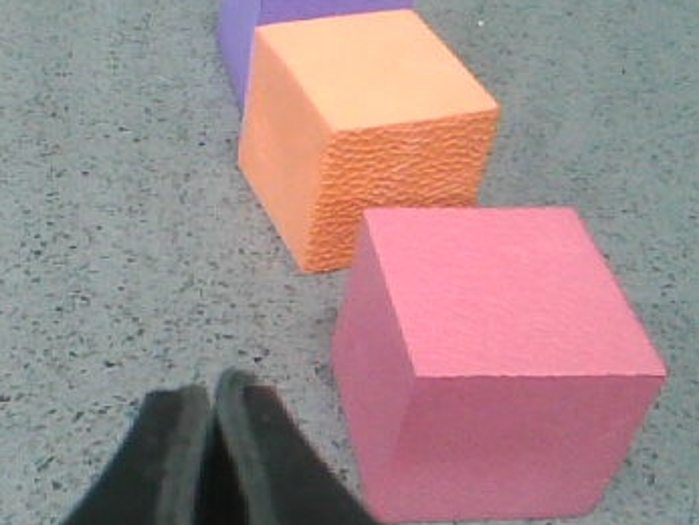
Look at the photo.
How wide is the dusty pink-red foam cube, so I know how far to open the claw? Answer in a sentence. The width across the dusty pink-red foam cube works out to 8.9 cm.
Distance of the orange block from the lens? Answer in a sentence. From where the picture was taken, the orange block is about 29.6 cm away.
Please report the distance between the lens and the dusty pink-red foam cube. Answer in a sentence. The z-distance from the camera to the dusty pink-red foam cube is 22.4 cm.
